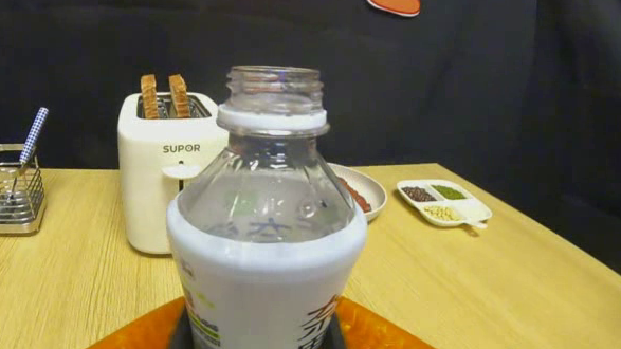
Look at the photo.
Q: Check if the spot at <331, 206> is closer to camera than the spot at <120, 22>. Return a boolean.
A: True
Q: Farther one, the uncapped bottle at <267, 279> or the spot at <398, 88>?
A: The spot at <398, 88>.
Q: Between the spot at <331, 206> and the spot at <511, 34>, what's the distance? A rough figure will do.
A: 1085 millimeters.
Q: is the spot at <77, 335> behind the spot at <130, 301> depth-wise
Return a boolean.
A: False
